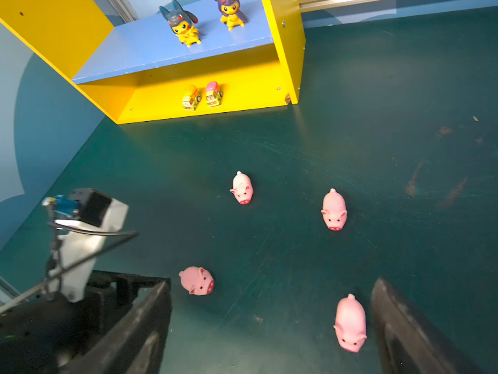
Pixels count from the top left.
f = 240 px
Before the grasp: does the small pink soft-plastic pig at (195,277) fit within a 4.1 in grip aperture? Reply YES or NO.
YES
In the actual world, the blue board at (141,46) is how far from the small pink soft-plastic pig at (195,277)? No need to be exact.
~18 in
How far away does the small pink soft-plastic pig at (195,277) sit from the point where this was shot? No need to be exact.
~13 in
